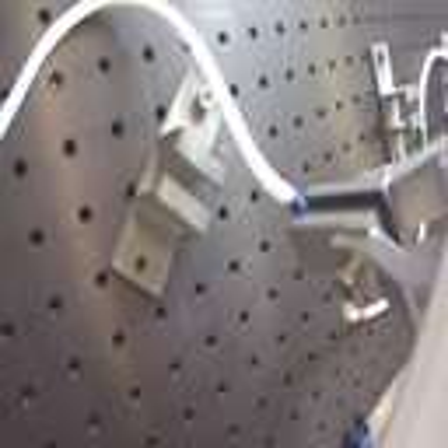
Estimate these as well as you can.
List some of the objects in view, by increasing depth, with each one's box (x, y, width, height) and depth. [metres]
- gray metal bracket: [112, 74, 112, 224]; 0.170 m
- gray metal bracket: [371, 42, 45, 122]; 0.301 m

